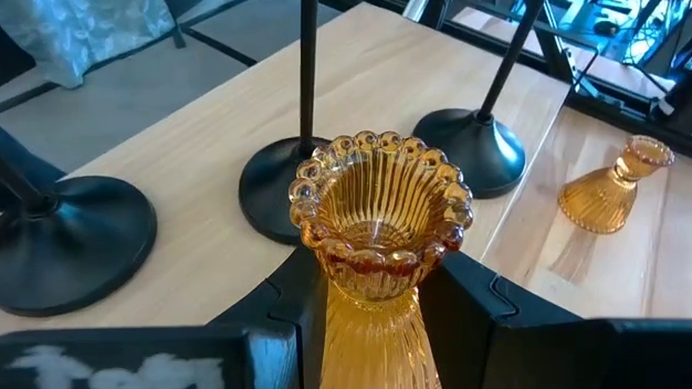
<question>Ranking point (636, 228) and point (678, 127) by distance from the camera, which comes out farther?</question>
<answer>point (678, 127)</answer>
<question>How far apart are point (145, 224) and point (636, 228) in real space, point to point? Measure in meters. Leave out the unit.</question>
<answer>0.459</answer>
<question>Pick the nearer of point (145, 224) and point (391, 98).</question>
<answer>point (145, 224)</answer>
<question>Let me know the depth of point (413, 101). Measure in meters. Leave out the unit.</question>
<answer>0.249</answer>
